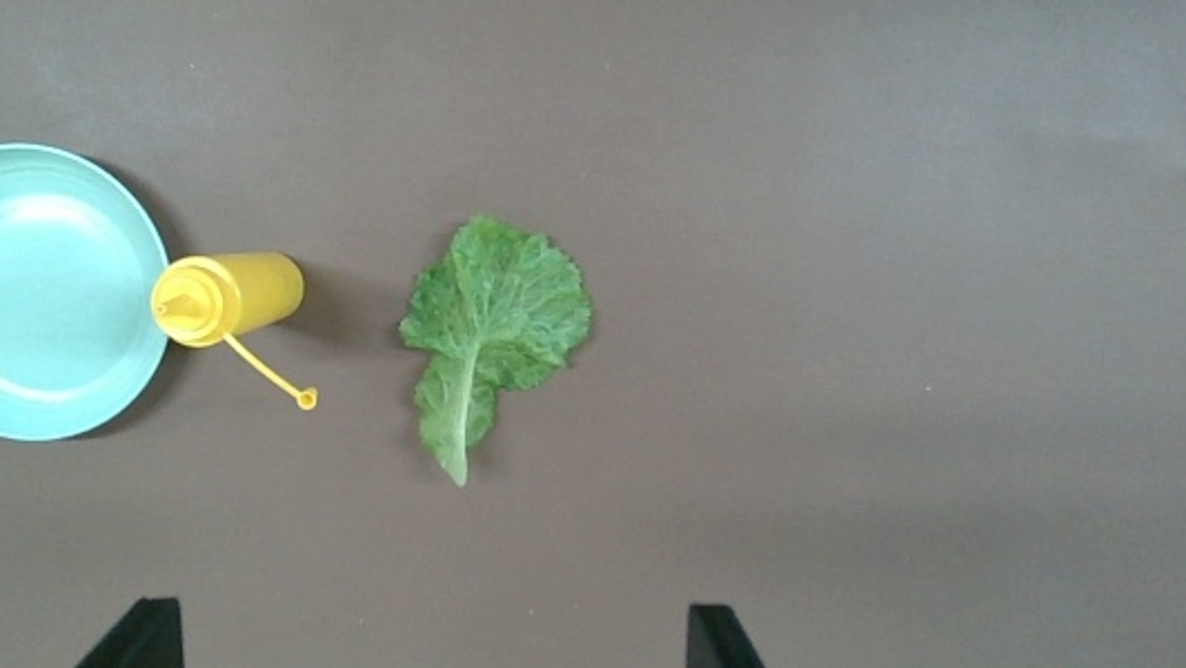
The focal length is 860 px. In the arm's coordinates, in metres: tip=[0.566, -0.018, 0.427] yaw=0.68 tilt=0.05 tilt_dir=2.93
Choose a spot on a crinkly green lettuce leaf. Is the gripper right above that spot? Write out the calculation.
Crinkly green lettuce leaf: pixel (488, 323)
Where the gripper would land: (499, 354)
Error right in the image ≈ -0.006 m
Error up in the image ≈ 0.021 m
Image right, in the arm's axes = (cos(yaw), sin(yaw)) = (cos(0.68), sin(0.68)) = (0.778, 0.629)
Image up, in the arm's axes = (-sin(yaw), cos(yaw)) = (-0.629, 0.778)
Move = error right × image right + error up × image up = -0.006 × (0.778, 0.629) + 0.021 × (-0.629, 0.778) = (-0.018, 0.013) m
New position = tip + move = (0.566, -0.018) + (-0.018, 0.013) = (0.548, -0.005) m
Distance to move = √((-0.018)² + 0.013²) = 0.022 m
Lined up (within 0.02 m)? 0.022 ≥ 0.02, so no
